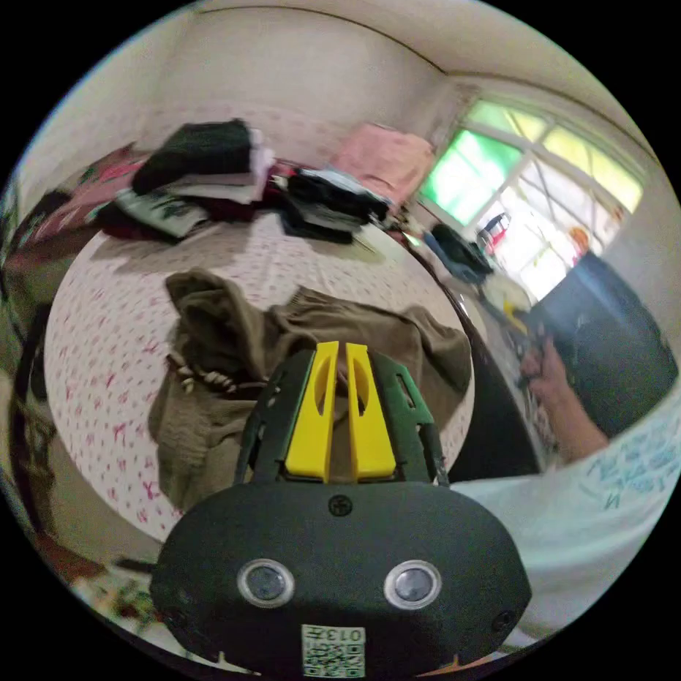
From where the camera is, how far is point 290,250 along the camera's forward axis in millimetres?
550

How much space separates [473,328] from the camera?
2.437ft

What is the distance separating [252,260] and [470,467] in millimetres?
722

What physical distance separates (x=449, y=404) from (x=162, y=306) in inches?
25.45

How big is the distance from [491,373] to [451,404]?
0.34 meters

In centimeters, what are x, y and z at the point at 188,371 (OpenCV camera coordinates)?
(-21.0, 4.2, 23.6)

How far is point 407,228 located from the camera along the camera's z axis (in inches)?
52.58

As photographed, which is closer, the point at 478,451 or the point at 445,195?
the point at 478,451

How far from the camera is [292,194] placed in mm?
634

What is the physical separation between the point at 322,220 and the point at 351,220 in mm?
108

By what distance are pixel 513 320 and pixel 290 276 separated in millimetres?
1168

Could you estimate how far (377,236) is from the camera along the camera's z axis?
0.90 metres

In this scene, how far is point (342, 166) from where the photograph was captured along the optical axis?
1739 mm

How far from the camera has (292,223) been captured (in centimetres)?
59.6

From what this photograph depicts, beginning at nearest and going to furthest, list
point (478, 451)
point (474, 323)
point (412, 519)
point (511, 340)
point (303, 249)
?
point (412, 519) → point (478, 451) → point (303, 249) → point (474, 323) → point (511, 340)

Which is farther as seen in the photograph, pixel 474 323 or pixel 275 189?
pixel 474 323

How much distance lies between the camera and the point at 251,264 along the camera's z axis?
1.488 ft

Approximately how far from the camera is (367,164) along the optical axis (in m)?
1.53

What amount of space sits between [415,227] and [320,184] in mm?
1221

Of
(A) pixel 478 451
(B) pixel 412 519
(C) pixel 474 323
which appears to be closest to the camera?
(B) pixel 412 519

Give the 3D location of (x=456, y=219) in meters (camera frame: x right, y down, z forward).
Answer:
(1.058, -1.111, 1.521)

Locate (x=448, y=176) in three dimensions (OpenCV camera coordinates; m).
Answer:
(1.141, -1.750, 1.598)

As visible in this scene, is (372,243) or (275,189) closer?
(275,189)
